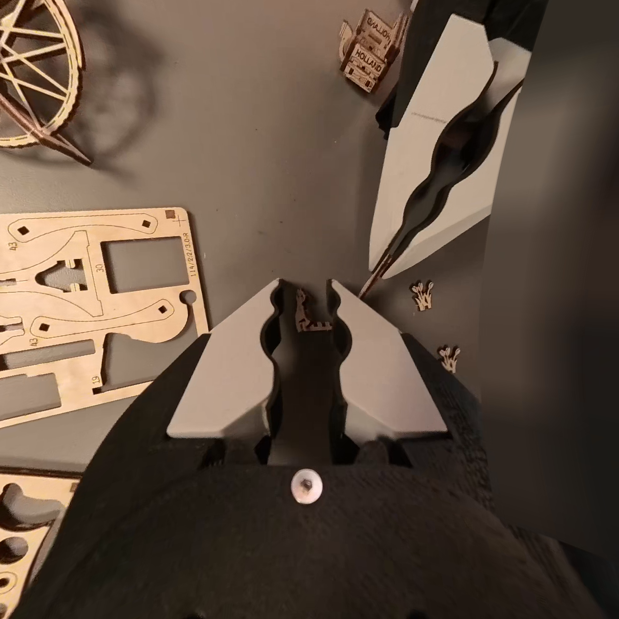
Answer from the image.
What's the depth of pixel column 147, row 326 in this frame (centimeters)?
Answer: 13.0 centimeters
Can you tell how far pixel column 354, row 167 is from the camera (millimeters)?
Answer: 171 millimeters
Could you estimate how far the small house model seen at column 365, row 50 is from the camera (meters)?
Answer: 0.147 meters
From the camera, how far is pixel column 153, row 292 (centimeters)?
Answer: 13.1 centimeters
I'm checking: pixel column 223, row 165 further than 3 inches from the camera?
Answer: yes
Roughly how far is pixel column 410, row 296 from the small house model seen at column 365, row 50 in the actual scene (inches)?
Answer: 5.8 inches
